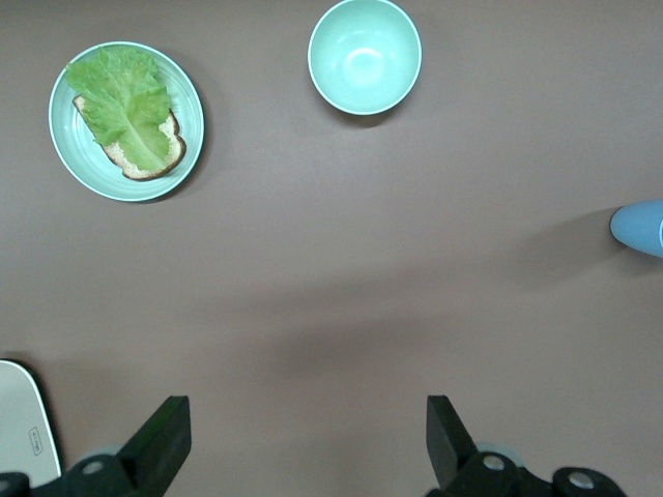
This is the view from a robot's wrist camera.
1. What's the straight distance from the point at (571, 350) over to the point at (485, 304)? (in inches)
About 5.8 in.
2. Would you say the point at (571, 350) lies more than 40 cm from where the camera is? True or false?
True.
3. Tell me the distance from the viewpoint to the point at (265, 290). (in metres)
About 0.571 m.
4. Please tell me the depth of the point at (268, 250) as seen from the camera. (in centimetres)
About 56.3 cm.
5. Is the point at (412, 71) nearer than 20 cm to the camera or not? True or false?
False.
